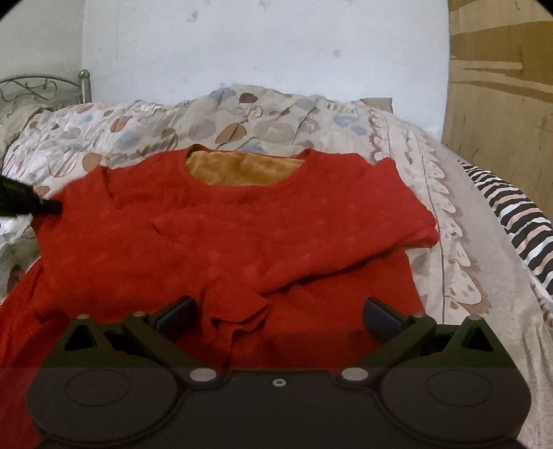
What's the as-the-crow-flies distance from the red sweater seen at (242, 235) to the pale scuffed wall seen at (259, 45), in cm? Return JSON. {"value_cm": 132.1}
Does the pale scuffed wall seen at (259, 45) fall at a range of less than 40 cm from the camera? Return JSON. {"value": false}
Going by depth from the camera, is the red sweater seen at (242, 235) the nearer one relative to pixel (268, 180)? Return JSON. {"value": true}
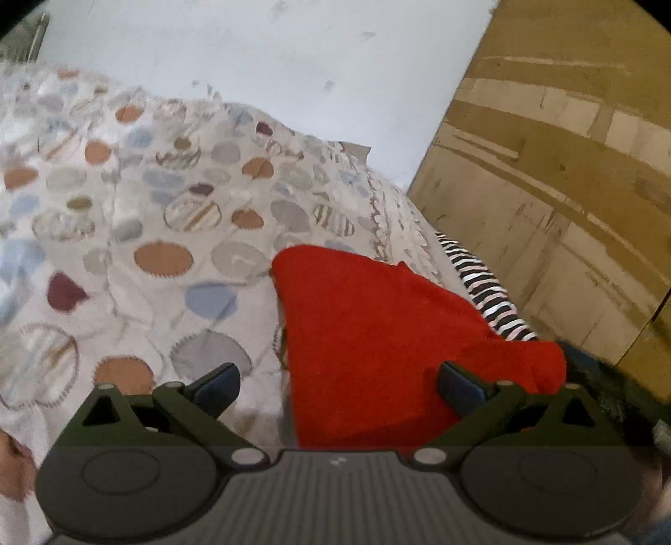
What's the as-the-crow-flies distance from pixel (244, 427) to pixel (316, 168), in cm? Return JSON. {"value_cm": 55.4}
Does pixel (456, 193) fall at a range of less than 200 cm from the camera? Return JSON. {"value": true}
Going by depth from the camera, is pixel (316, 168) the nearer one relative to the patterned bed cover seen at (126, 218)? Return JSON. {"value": false}
